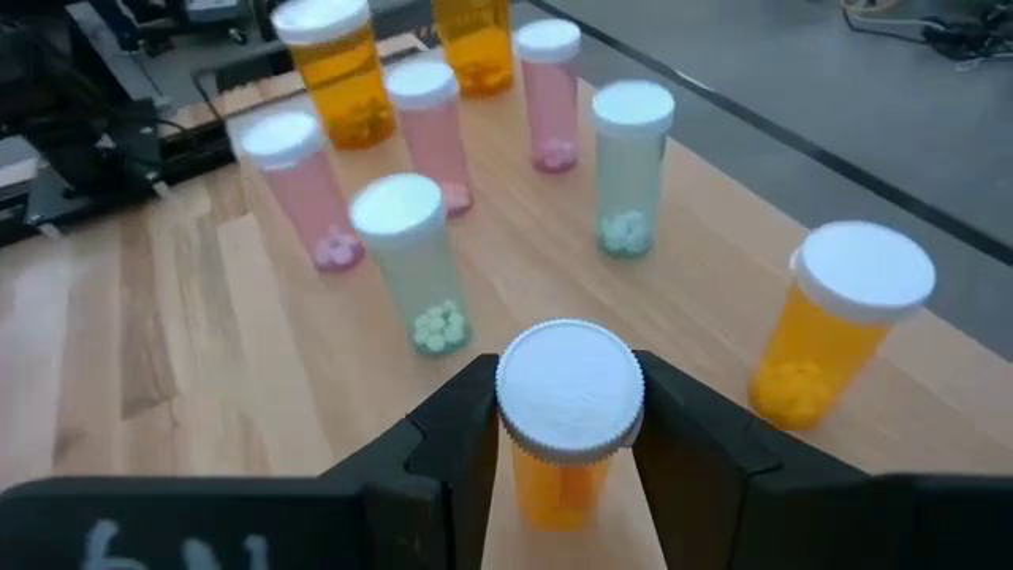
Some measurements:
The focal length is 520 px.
Subtracting the camera distance of the white-capped pink bottle at x=282, y=143 from that of the white cap at x=567, y=371, is the result negative or positive?
negative

If the items were listed from top to bottom as they appear in the image, would the white cap at x=567, y=371 come before the white-capped pink bottle at x=282, y=143?
no

Counting sideways only, which of the white cap at x=567, y=371 or the white-capped pink bottle at x=282, y=143 sits farther from the right side of the frame?
the white-capped pink bottle

The arm sets a ruler down so it separates the white cap at x=567, y=371 from the white-capped pink bottle at x=282, y=143. Which side of the ruler is the white cap at x=567, y=371 on in the image, right or left?
right

